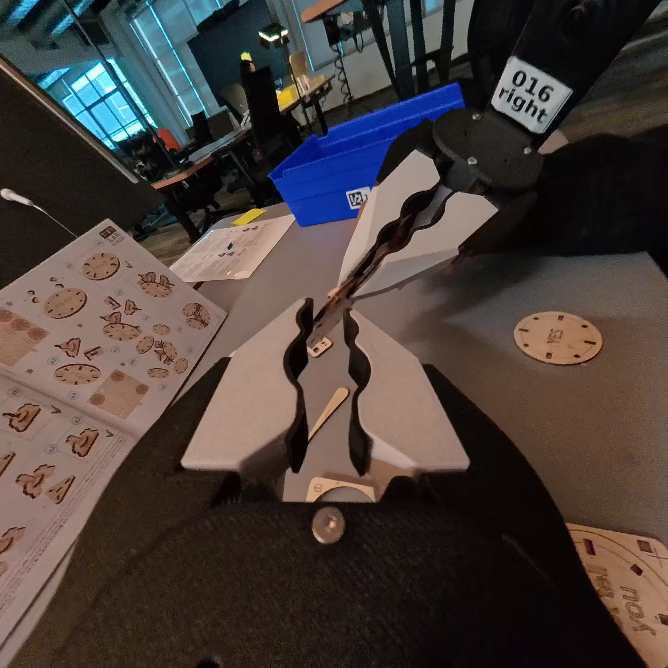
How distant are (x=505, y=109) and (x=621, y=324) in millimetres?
172

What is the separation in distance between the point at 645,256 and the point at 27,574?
555 mm

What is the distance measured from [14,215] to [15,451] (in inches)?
8.82

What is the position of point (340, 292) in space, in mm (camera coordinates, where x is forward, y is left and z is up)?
(139, -3, 21)

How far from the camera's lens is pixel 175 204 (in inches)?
89.99

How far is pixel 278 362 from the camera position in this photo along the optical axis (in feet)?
0.31

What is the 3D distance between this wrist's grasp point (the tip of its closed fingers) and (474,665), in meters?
0.13

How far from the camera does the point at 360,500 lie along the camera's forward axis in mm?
184

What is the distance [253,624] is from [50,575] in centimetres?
31.8

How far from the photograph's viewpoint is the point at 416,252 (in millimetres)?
146

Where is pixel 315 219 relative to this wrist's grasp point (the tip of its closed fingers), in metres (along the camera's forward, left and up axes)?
(0.358, 0.034, 0.195)

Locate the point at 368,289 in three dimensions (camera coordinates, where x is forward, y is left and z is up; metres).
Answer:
(0.145, -0.018, 0.023)

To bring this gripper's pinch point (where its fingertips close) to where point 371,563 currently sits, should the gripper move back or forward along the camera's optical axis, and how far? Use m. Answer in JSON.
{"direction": "back", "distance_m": 0.107}

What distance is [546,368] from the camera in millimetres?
203

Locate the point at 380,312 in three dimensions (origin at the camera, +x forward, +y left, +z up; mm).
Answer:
(302, -50, 23)

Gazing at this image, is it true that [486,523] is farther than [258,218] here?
No

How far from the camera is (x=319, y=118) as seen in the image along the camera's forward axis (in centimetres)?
423.5

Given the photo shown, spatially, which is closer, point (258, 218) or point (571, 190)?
point (571, 190)

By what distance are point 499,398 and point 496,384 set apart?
11mm

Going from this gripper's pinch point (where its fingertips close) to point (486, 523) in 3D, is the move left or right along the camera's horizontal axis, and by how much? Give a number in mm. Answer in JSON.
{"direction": "right", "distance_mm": 29}

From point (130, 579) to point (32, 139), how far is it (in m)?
0.46

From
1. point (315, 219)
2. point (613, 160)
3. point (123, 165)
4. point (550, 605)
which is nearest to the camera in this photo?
point (550, 605)

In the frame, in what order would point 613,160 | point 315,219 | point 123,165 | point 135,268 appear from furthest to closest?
point 315,219
point 123,165
point 135,268
point 613,160

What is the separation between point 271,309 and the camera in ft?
1.24

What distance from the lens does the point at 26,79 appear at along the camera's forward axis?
31.2 centimetres

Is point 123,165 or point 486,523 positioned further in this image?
point 123,165

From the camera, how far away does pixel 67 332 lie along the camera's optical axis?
0.26 meters
